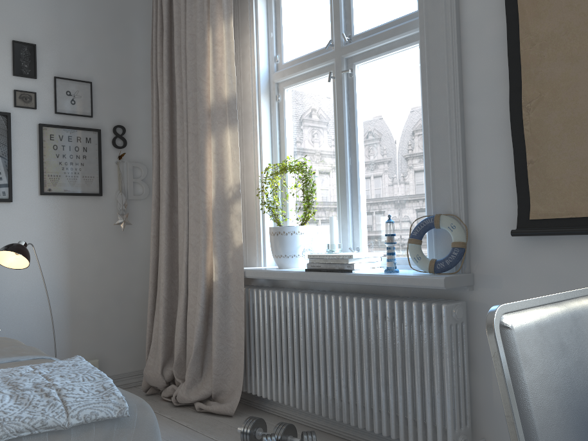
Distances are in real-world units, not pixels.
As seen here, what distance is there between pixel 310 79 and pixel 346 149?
19.0 inches

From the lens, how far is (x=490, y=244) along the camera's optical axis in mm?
2061

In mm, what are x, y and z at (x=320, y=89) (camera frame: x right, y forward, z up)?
(137, 2898, 666)

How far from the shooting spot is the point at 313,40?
9.64ft

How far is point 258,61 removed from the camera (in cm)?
309

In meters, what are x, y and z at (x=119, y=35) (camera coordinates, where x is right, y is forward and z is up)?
(-1.12, 3.64, 1.19)

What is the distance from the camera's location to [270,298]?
9.16ft

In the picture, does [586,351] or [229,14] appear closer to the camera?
[586,351]

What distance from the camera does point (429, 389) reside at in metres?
2.09

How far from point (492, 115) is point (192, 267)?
1754 millimetres

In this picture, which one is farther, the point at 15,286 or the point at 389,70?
the point at 15,286

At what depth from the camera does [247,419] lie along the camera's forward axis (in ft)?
8.12

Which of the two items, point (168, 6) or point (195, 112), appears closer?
point (195, 112)

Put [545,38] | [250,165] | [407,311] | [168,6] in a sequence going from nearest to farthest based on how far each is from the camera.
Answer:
[545,38]
[407,311]
[250,165]
[168,6]

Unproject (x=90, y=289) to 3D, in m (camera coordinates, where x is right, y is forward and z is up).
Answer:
(-1.24, 3.45, -0.42)

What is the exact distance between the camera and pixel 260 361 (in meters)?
2.94

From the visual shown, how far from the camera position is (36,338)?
3.23 metres

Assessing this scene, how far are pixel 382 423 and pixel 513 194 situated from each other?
1026 millimetres

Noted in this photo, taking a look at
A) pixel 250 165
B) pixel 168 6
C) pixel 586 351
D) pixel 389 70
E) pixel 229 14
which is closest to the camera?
pixel 586 351

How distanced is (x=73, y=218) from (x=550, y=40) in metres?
2.71

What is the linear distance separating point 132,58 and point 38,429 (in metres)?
2.97

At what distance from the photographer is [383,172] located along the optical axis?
2593 millimetres

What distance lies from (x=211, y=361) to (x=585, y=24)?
7.47 feet
